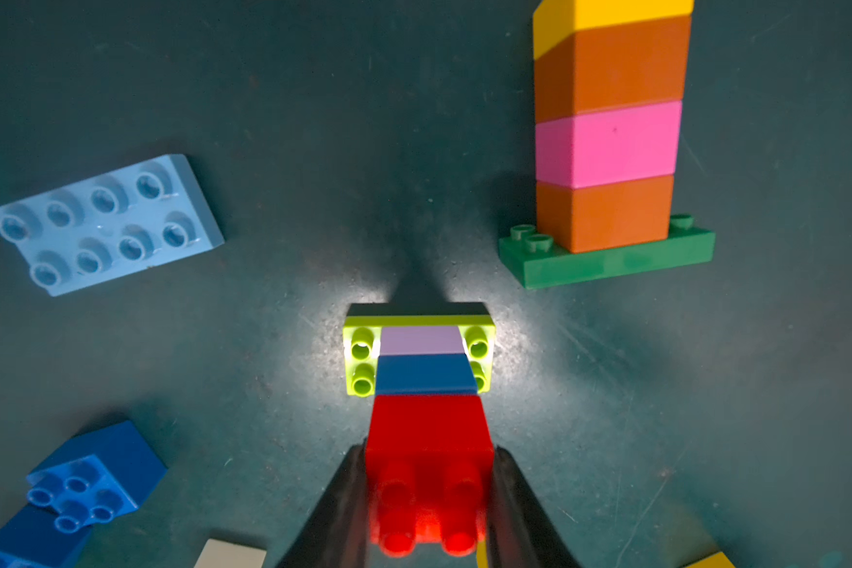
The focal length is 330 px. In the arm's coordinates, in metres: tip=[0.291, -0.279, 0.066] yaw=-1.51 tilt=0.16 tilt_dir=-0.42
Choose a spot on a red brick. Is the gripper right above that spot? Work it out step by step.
Red brick: at (429, 443)
Going straight down, the gripper lands at: (430, 468)
Error right in the picture ≈ -0.001 m
Error up in the picture ≈ 0.021 m
Picture right, in the arm's axes = (cos(yaw), sin(yaw)) = (cos(-1.51), sin(-1.51)) = (0.061, -0.998)
Picture up, in the arm's axes = (-sin(yaw), cos(yaw)) = (0.998, 0.061)
Move = error right · picture right + error up · picture up = -0.001 · (0.061, -0.998) + 0.021 · (0.998, 0.061) = (0.021, 0.002) m
New position = tip + move = (0.291, -0.279) + (0.021, 0.002) = (0.312, -0.277) m
Length of the move = √(0.021² + 0.002²) = 0.021 m
Lined up (within 0.02 m)? 0.021 ≥ 0.02, so no
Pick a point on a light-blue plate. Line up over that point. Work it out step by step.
Light-blue plate: at (108, 222)
Going straight down, the gripper lands at: (430, 468)
Error right in the picture ≈ -0.108 m
Error up in the picture ≈ 0.061 m
Picture right, in the arm's axes = (cos(yaw), sin(yaw)) = (cos(-1.51), sin(-1.51)) = (0.061, -0.998)
Picture up, in the arm's axes = (-sin(yaw), cos(yaw)) = (0.998, 0.061)
Move = error right · picture right + error up · picture up = -0.108 · (0.061, -0.998) + 0.061 · (0.998, 0.061) = (0.054, 0.112) m
New position = tip + move = (0.291, -0.279) + (0.054, 0.112) = (0.345, -0.167) m
Length of the move = √(0.054² + 0.112²) = 0.124 m
Lined up before the move (within 0.02 m)? 0.124 ≥ 0.02, so no
